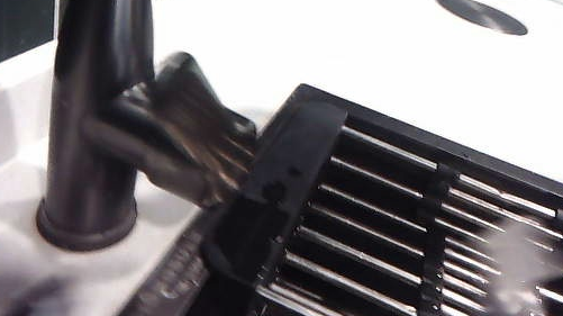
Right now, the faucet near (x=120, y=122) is 5.7 in from the gripper tips.
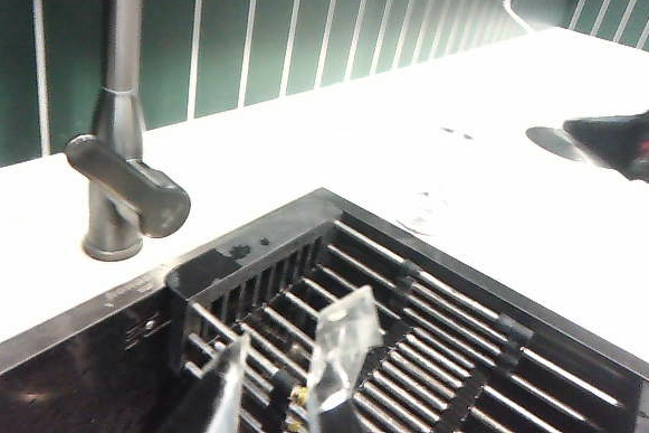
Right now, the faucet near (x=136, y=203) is 10.6 in from the gripper tips.
